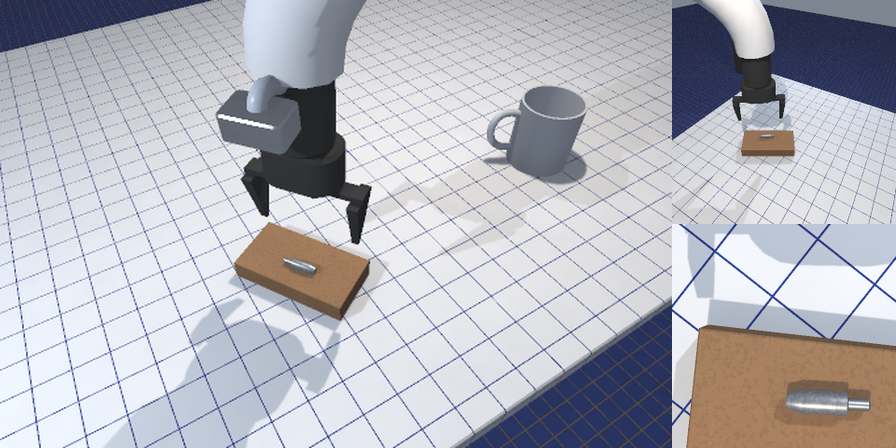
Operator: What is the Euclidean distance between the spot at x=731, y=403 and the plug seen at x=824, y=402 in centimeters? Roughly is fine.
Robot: Around 4 centimeters, point to point.
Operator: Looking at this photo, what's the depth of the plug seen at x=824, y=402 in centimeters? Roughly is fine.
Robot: Maybe 21 centimeters.
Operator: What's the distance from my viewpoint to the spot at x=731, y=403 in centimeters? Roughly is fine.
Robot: The camera is 22 centimeters from the spot at x=731, y=403.
